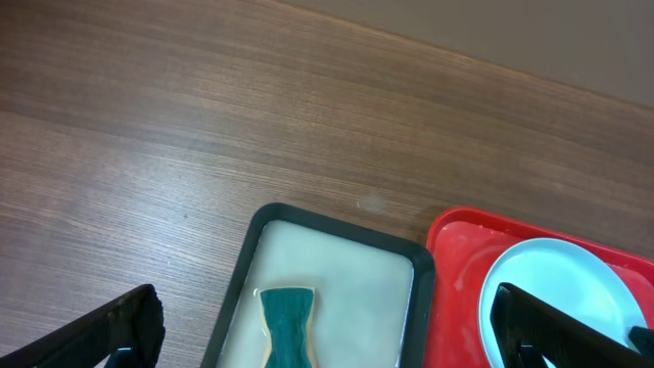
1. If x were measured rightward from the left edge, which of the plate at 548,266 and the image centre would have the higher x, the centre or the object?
The object.
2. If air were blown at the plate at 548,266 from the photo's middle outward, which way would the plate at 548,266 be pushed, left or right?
Right.
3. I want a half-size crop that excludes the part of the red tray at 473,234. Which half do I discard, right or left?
Right.
